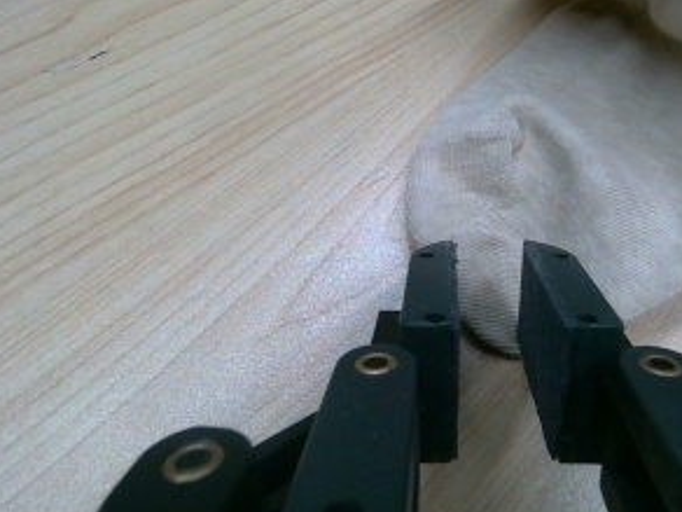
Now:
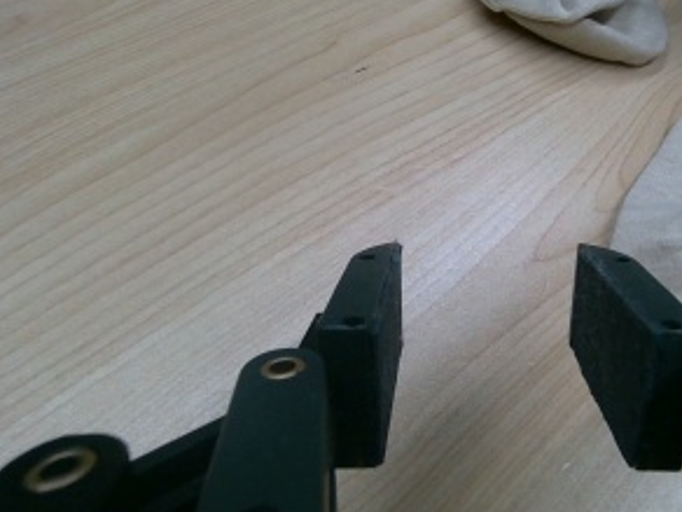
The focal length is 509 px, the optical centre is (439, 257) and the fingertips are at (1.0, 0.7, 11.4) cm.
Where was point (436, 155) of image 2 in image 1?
[177, 172]
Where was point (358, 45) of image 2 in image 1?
[102, 20]
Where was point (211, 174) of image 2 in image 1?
out of view
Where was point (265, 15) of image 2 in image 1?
out of view
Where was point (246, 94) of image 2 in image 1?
out of view
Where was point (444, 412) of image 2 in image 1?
out of view
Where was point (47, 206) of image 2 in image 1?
out of view
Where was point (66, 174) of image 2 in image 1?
out of view
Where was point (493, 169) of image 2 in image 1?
[253, 187]
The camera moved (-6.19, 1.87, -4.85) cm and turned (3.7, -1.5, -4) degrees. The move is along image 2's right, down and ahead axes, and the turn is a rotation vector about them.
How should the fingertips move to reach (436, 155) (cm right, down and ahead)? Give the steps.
Match in image 1: (177, 172)
Lens distortion: small
Corrected for the turn = (177, 172) rotated by (-3.7, 1.5, 4) degrees = (201, 189)
Shift in x = 201 − 436 = -235 px
Pixels from centre = 201 − 439 = -238 px
Depth = (focal length × move right − pixels from centre × move ahead) ÷ shift = (509 × (-6.19) − (-238) × (-4.85)) ÷ (-235) = (-3150.71 − 1154.3) ÷ (-235) = -4305.01 ÷ (-235) = 18.3 cm
Right of the camera = (x − centre x) × depth ÷ focal length = (436 − 439) × 18.3 ÷ 509 = -0.1 cm
Down from the camera = (y − centre y) × depth ÷ focal length = (155 − 257) × 18.3 ÷ 509 = -3.7 cm
Offset = (right, down, depth) − fingertips = (-0.1, -3.7, 18.3) − (1.0, 0.7, 11.4) = (-1.1, -4.4, 6.9) cm
Between the fingers? no
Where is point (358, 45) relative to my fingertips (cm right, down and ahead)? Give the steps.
Match in image 1: (102, 20)
Lens distortion: small
Corrected for the turn = (102, 20) rotated by (-3.7, 1.5, 4) degrees = (145, 41)
Shift in x = 145 − 358 = -213 px
Pixels from centre = 145 − 439 = -294 px
Depth = (focal length × move right − pixels from centre × move ahead) ÷ shift = (509 × (-6.19) − (-294) × (-4.85)) ÷ (-213) = (-3150.71 − 1425.9) ÷ (-213) = -4576.61 ÷ (-213) = 21.5 cm
Right of the camera = (x − centre x) × depth ÷ focal length = (358 − 439) × 21.5 ÷ 509 = -3.4 cm
Down from the camera = (y − centre y) × depth ÷ focal length = (45 − 257) × 21.5 ÷ 509 = -9.0 cm
Offset = (right, down, depth) − fingertips = (-3.4, -9.0, 21.5) − (1.0, 0.7, 11.4) = (-4.4, -9.7, 10.1) cm
Between the fingers? no
